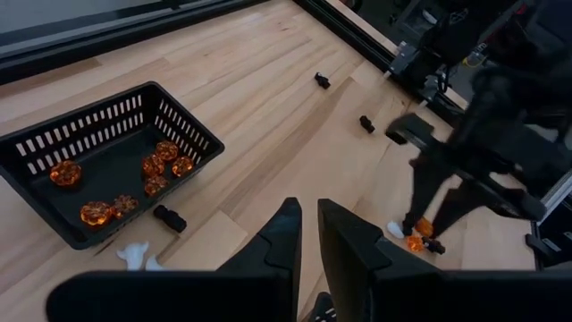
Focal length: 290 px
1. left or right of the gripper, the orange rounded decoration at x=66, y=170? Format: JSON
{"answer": "left"}
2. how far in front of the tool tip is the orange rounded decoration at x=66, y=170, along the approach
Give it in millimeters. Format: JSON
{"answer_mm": 152}
